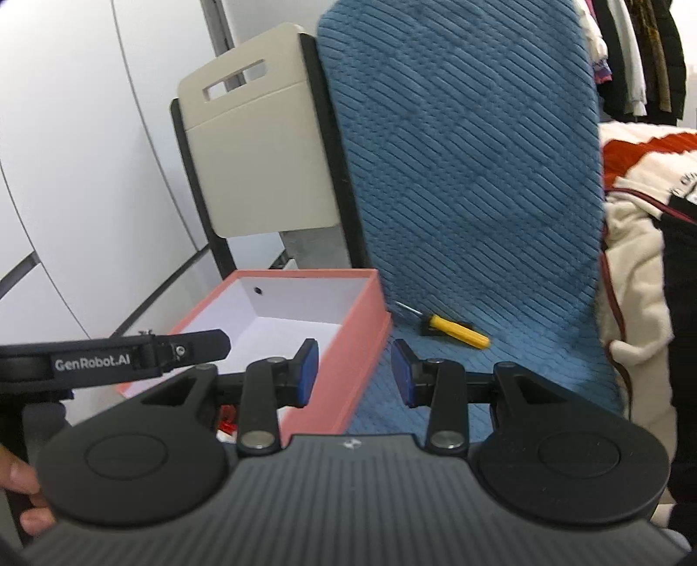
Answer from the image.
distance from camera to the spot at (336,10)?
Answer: Approx. 335 millimeters.
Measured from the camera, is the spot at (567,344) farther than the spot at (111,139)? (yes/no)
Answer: No.
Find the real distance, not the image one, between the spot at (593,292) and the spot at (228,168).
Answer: Approx. 659 millimeters.
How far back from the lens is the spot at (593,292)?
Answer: Approx. 393 millimeters.
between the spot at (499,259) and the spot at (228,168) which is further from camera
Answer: The spot at (228,168).
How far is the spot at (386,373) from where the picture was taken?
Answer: Approx. 467 millimeters.
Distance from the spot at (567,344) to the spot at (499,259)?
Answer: Approx. 170 millimeters.
